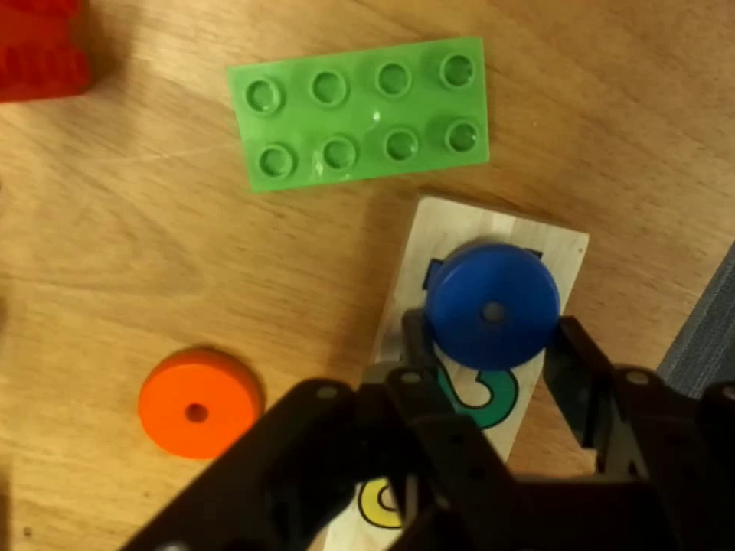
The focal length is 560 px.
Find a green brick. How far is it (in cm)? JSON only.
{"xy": [354, 115], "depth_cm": 14.4}
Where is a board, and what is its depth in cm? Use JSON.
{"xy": [488, 392], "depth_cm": 17.4}
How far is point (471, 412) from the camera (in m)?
0.176
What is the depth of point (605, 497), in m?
0.092
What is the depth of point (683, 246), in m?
0.186
